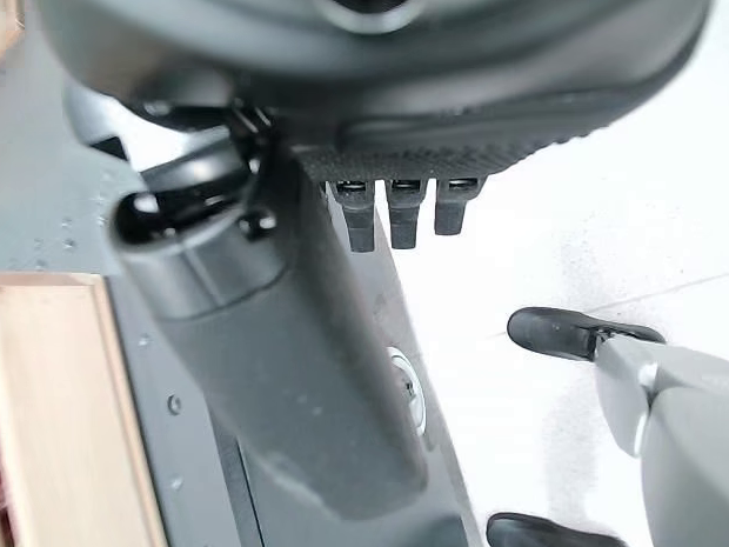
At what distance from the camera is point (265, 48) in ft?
0.145

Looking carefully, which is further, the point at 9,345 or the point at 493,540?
the point at 493,540

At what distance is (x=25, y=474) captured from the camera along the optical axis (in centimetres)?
19.4

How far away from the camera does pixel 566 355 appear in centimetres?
48.1

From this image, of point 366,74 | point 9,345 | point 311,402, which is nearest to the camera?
point 366,74

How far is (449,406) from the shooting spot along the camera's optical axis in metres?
0.546

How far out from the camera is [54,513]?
0.647 feet

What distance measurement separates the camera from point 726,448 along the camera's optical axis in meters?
0.135

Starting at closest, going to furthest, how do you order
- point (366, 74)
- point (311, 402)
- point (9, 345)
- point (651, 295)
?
point (366, 74) < point (311, 402) < point (9, 345) < point (651, 295)

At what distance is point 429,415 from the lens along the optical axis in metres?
0.557

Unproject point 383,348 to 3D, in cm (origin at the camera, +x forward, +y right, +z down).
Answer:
(8.8, 0.5, 1.9)

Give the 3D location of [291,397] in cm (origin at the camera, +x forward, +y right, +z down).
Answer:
(6.9, -1.5, 2.5)

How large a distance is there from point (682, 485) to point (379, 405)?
0.136 meters

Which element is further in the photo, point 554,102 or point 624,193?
point 624,193

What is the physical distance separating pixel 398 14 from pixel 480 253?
1.699ft

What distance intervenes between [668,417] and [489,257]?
373 millimetres

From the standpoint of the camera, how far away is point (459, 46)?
0.047 m

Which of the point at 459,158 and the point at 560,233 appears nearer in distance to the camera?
the point at 459,158

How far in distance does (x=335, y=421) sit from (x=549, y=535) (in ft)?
1.974

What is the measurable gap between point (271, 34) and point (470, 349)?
1.780ft

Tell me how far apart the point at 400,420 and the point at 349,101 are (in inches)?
3.02

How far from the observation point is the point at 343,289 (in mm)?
70

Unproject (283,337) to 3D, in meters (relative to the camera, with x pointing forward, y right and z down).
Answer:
(0.063, -0.015, 0.011)
